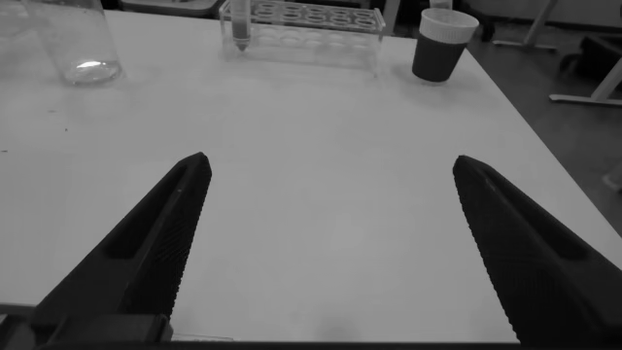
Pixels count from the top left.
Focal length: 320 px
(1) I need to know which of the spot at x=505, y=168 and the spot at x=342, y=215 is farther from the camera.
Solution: the spot at x=505, y=168
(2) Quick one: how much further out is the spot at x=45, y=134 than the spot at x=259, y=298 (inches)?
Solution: 4.2in
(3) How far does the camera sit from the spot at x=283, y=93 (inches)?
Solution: 17.1in
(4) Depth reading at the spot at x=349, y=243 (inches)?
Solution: 10.5in
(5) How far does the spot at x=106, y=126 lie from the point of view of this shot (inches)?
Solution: 13.9in
